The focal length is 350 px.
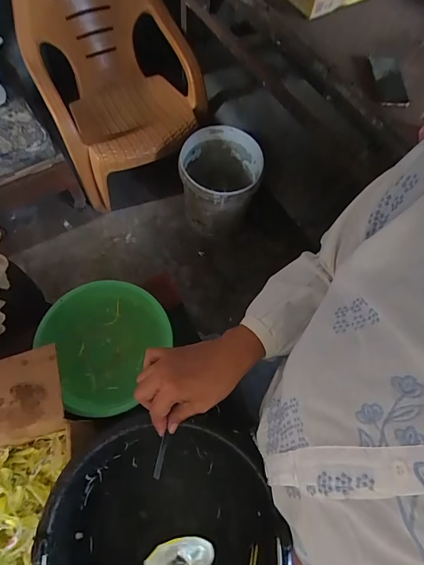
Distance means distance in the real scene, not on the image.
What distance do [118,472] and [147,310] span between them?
0.278m

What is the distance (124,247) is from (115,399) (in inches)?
38.32

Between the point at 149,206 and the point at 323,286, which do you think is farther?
the point at 149,206

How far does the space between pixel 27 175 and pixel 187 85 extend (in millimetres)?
665

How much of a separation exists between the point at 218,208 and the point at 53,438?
0.946 metres

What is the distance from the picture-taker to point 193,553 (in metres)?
0.387

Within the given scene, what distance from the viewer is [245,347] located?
39.4cm

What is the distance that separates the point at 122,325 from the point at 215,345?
1.052 ft

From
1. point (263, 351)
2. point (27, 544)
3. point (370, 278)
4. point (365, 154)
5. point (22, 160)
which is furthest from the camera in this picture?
point (22, 160)

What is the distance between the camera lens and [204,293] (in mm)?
1460

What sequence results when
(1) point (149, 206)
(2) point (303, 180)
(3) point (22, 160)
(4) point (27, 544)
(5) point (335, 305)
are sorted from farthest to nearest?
(1) point (149, 206) → (2) point (303, 180) → (3) point (22, 160) → (4) point (27, 544) → (5) point (335, 305)

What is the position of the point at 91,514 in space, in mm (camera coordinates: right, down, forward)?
(-157, 301, 457)

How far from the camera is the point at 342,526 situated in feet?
0.773

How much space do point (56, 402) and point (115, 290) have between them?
0.221 m

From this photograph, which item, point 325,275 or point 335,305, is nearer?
point 335,305

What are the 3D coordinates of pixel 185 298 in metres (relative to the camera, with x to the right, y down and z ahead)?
(-0.109, 0.066, 1.444)

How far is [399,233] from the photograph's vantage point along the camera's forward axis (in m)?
0.237

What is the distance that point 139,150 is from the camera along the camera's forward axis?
1285 mm

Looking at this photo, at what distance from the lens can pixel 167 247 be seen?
153.0cm

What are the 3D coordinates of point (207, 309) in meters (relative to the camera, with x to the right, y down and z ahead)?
(-0.018, 0.109, 1.451)

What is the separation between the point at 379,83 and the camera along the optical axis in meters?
1.074

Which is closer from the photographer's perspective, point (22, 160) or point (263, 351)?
point (263, 351)

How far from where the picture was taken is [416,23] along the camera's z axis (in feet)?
3.423
